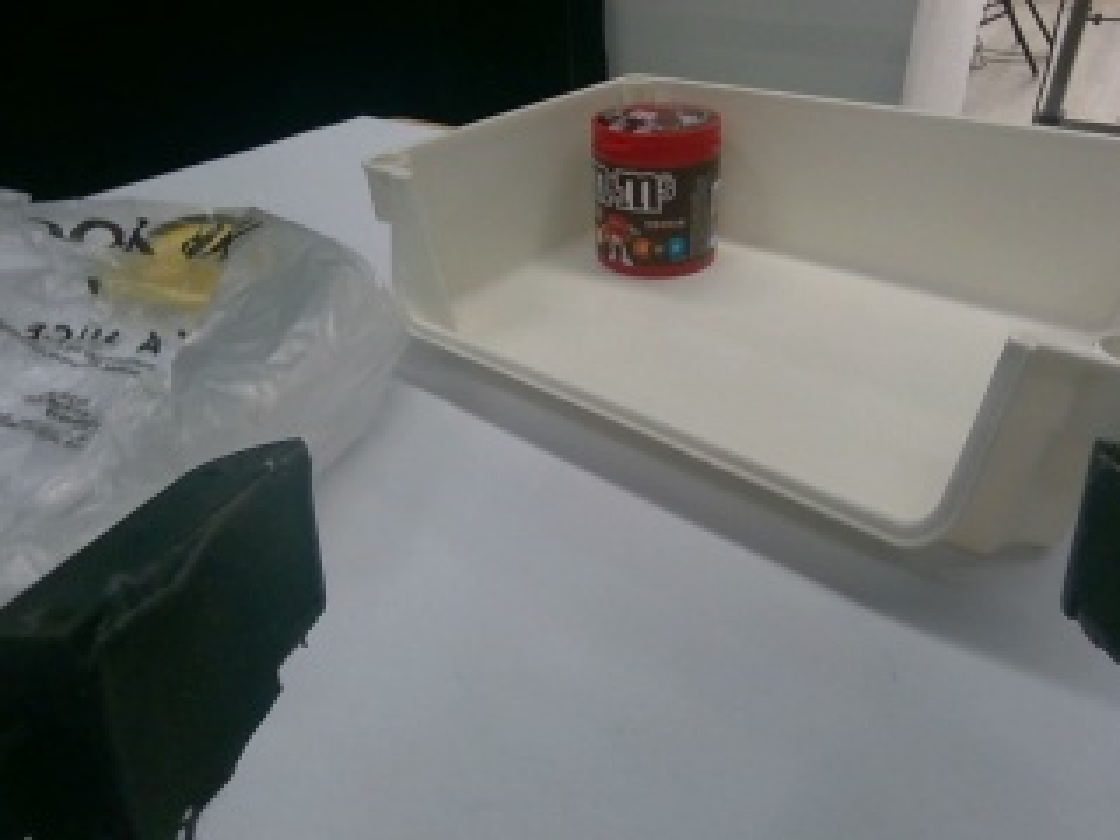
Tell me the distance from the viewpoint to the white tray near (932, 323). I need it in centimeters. 34.6
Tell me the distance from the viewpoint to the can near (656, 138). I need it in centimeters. 35.2
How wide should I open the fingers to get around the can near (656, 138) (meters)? 0.059
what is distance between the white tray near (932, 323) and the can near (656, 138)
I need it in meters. 0.153
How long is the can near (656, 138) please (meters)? 0.083
